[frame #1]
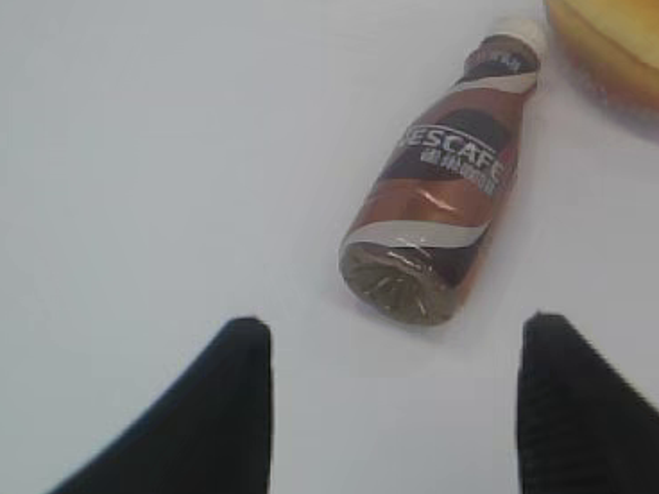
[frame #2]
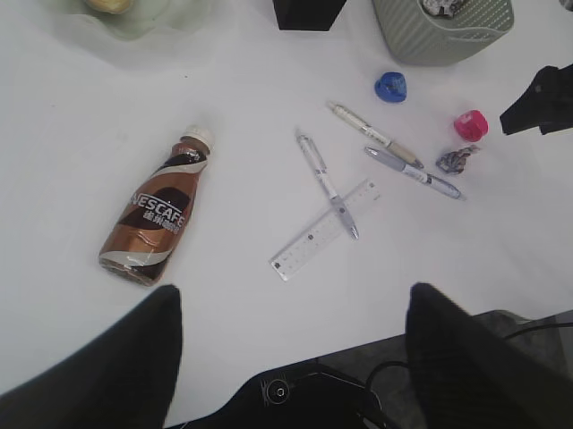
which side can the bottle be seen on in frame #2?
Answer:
Left.
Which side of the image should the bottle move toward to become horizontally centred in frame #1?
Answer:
Left.
